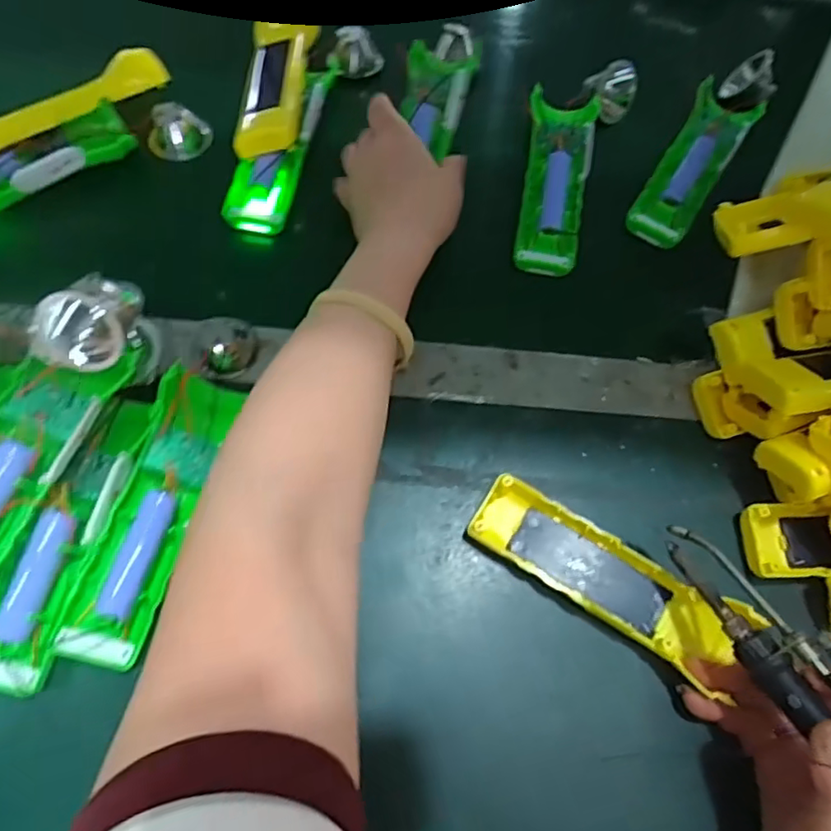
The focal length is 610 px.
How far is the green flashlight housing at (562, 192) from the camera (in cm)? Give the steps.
Edge pixels: (566, 108), (539, 275)
True size ≈ 12.6 cm
Size in pixels = √((566 − 539)² + (275 − 108)²) = 169 px
Depth = focal length × true size / size in pixels = 610 × 12.6 / 169 = 45.5 cm
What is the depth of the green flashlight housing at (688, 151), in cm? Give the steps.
Edge pixels: (714, 79), (628, 231)
True size ≈ 13.5 cm
Size in pixels = √((714 − 628)² + (231 − 79)²) = 175 px
Depth = focal length × true size / size in pixels = 610 × 13.5 / 175 = 47.1 cm
